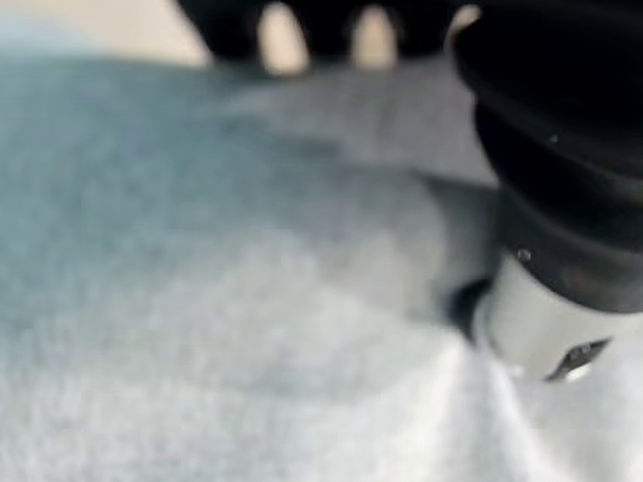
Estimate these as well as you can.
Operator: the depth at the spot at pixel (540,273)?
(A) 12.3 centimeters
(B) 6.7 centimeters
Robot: B
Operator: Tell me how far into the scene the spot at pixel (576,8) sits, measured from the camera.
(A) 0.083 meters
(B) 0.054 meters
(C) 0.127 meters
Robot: B
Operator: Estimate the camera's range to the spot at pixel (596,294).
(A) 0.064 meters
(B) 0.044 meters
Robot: A
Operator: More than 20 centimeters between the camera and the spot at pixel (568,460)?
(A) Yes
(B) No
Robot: B
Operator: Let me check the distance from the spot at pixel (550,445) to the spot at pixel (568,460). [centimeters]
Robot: 0.8 centimeters
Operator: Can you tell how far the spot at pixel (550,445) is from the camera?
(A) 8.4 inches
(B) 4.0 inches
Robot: B
